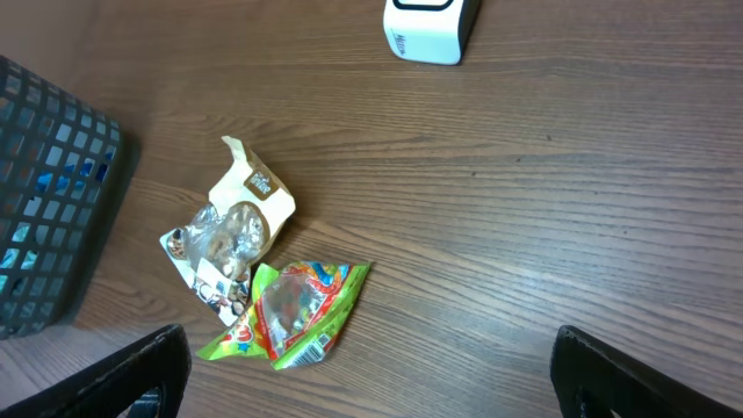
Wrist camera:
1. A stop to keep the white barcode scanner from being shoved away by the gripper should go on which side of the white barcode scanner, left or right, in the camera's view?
right
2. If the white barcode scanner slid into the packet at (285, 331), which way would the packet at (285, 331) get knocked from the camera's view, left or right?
left
